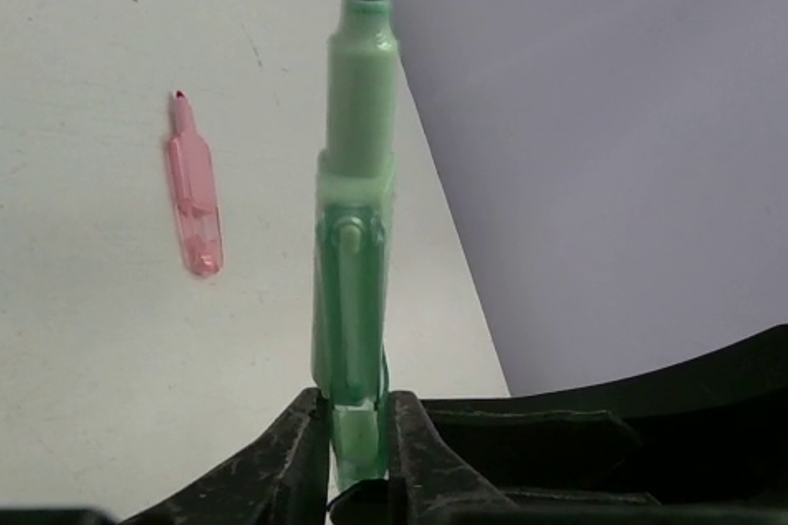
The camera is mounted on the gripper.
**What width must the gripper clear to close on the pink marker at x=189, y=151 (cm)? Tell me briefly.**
roughly 2.6 cm

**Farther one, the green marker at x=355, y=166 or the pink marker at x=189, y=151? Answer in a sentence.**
The pink marker is the more distant one.

